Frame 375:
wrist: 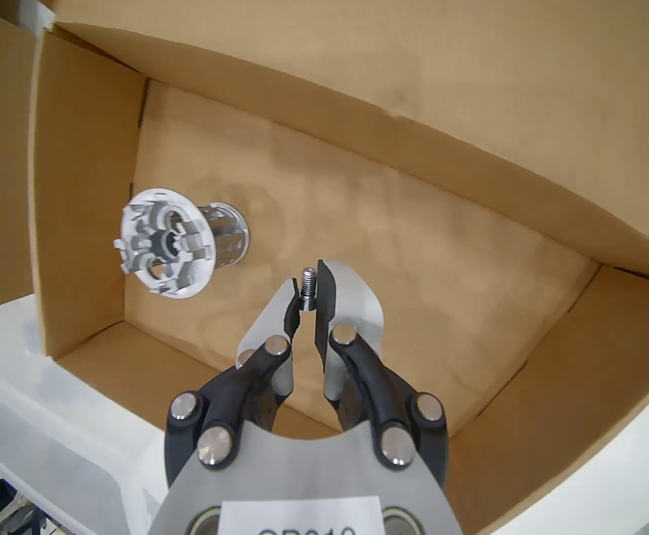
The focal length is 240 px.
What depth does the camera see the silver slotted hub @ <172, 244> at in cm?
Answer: The camera is 13.0 centimeters from the silver slotted hub @ <172, 244>.
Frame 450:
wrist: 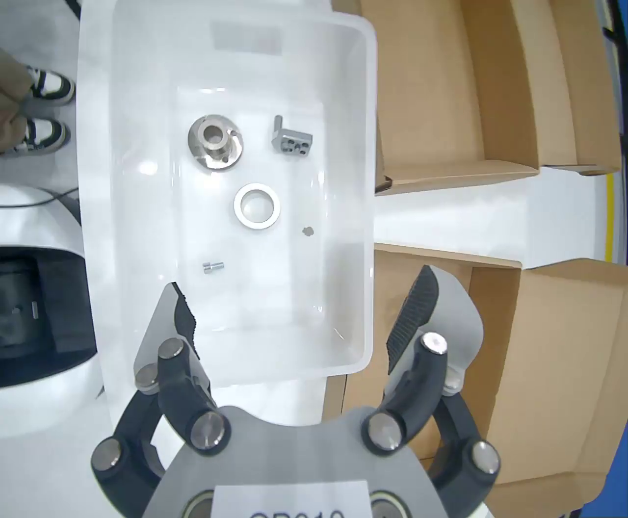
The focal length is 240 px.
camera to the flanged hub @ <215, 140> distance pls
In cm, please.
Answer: Its depth is about 25.0 centimeters.
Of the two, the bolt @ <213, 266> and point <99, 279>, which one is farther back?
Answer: The bolt @ <213, 266>.
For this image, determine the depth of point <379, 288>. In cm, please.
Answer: Somewhere near 31.2 centimeters.
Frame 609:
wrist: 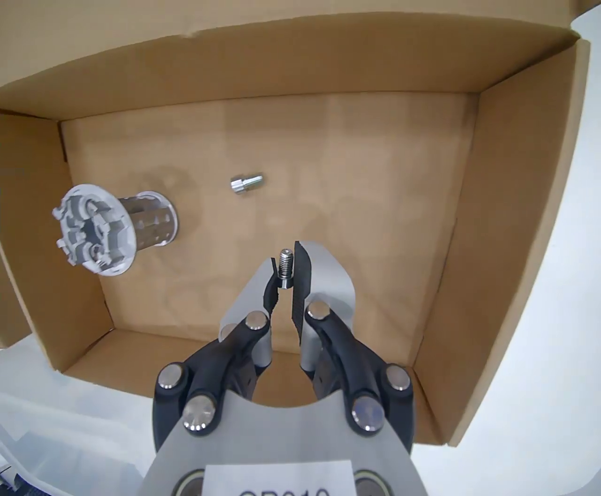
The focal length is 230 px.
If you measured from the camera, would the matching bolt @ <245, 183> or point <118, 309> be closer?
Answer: I'd say the matching bolt @ <245, 183>.
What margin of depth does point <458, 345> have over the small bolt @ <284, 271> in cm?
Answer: Roughly 2.3 centimeters farther from the camera.
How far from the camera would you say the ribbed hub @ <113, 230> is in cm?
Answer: 13.5 centimeters, roughly.
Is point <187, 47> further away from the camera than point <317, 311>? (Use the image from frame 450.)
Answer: no
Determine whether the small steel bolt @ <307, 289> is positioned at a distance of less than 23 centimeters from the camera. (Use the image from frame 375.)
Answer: yes
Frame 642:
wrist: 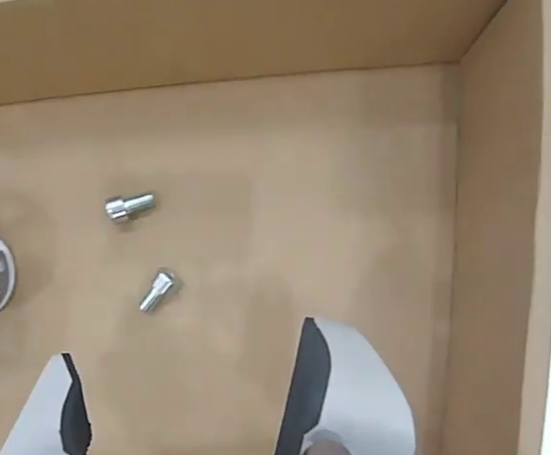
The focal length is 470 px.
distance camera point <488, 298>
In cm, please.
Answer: About 18.5 centimeters.
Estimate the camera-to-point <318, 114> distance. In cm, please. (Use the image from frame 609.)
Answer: The depth is 14.9 centimeters.
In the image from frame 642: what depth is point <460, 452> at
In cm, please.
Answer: Estimated at 19.3 centimeters.
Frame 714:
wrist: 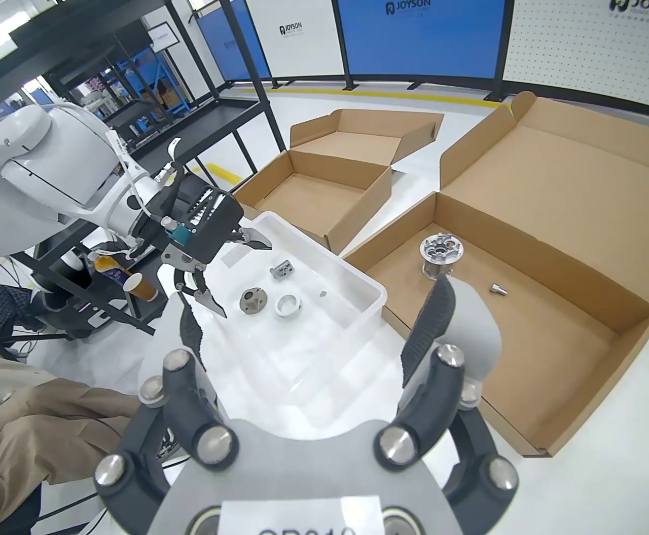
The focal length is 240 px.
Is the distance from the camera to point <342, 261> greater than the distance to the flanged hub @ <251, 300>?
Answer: no
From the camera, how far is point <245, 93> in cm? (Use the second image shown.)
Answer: Maybe 25.8 centimeters.
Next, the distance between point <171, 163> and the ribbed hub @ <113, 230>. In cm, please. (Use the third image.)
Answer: Roughly 7.4 centimeters in a straight line.
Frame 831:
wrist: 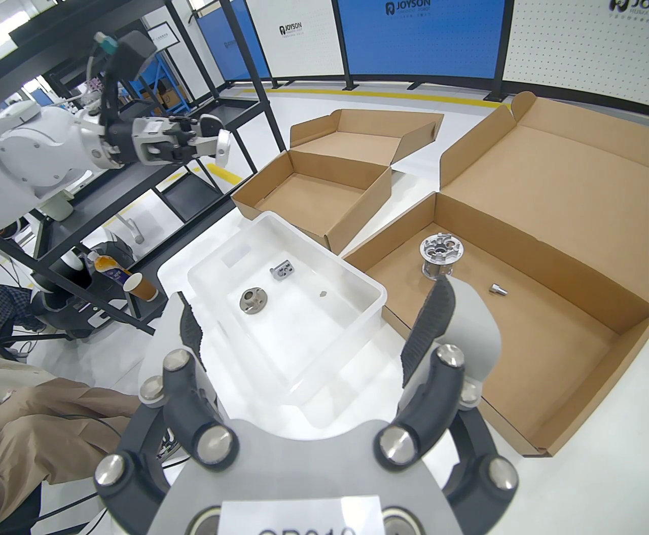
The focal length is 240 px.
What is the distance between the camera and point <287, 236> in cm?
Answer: 47.0 centimeters, roughly.
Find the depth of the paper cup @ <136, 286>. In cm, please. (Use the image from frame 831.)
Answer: It's about 83.1 centimeters away.
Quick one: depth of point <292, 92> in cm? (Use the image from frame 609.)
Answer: Approximately 13.7 centimeters.
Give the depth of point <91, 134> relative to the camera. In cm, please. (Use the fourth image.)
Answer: Its depth is about 23.7 centimeters.
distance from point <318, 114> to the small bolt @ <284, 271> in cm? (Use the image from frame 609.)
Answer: Best guess: 10.9 centimeters.
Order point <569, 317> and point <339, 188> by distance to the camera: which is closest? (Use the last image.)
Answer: That's point <569, 317>.
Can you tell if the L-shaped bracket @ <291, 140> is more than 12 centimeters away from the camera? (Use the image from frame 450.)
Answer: yes
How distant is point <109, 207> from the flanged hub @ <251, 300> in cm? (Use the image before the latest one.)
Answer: They're about 25.8 centimeters apart.
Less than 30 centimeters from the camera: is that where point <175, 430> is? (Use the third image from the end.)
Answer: yes
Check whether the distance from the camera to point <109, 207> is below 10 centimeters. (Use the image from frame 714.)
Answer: no
